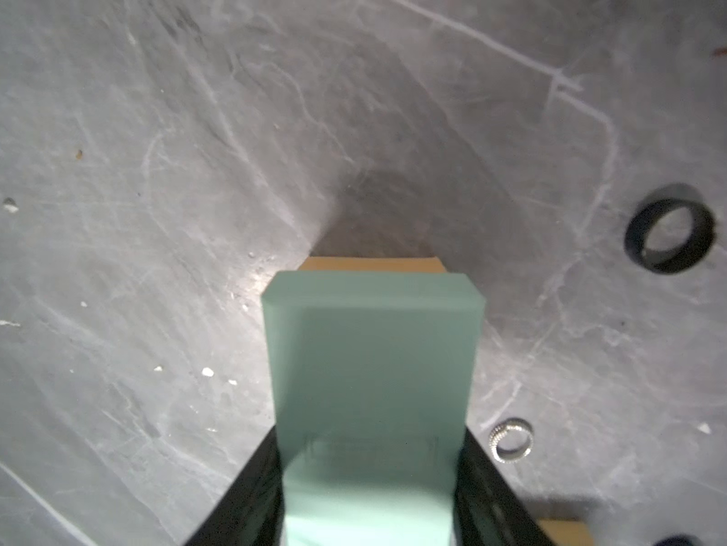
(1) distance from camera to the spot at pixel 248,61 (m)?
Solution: Estimated at 0.093 meters.
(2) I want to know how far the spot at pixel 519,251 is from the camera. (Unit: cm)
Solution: 11.0 centimeters or so.
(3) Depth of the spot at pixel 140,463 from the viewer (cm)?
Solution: The camera is 15.3 centimeters from the spot at pixel 140,463.
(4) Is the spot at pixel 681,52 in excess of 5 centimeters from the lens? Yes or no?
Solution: Yes.
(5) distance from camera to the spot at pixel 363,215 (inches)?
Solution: The spot at pixel 363,215 sits about 4.2 inches away.
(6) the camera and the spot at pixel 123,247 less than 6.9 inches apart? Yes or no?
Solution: Yes.
